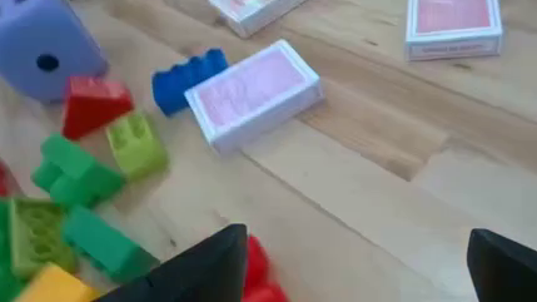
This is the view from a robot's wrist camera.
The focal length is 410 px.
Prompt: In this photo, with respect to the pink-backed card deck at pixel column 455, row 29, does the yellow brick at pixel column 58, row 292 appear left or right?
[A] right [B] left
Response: B

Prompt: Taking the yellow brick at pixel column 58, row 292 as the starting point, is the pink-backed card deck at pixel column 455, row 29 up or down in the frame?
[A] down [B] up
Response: B

